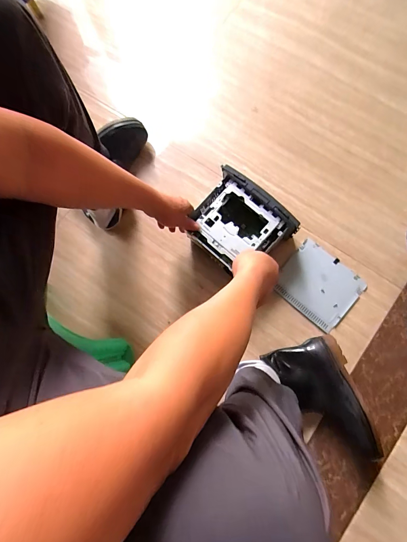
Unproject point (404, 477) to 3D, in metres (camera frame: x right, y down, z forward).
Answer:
(0.425, 0.436, 0.581)

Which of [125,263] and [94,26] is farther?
[94,26]

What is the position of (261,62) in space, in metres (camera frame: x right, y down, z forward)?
(0.162, -0.581, 0.807)

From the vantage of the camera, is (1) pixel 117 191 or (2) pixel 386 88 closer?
(1) pixel 117 191

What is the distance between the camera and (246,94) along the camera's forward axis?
80.2cm

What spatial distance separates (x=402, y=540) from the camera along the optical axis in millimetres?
556

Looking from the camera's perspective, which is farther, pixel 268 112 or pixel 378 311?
pixel 268 112

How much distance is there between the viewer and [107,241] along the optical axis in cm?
74.9

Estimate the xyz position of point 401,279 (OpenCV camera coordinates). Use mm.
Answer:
(481, 22, 676)

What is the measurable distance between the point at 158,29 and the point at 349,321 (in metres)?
0.911

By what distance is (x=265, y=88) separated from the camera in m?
0.797

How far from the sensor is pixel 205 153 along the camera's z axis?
2.555 ft

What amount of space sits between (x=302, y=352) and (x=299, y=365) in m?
0.029

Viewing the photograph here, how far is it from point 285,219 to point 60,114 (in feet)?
1.417

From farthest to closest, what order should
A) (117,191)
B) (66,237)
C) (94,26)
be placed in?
1. (94,26)
2. (66,237)
3. (117,191)

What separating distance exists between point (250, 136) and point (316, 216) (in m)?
0.286

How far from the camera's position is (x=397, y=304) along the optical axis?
2.175 feet

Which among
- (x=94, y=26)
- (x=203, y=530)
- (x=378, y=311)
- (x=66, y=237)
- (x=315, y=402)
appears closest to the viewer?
(x=203, y=530)

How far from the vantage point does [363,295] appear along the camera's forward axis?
0.675 meters

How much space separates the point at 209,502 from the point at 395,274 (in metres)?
0.686

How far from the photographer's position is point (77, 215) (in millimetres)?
749

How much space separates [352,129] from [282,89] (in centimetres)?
22.2

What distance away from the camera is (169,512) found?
0.198 m
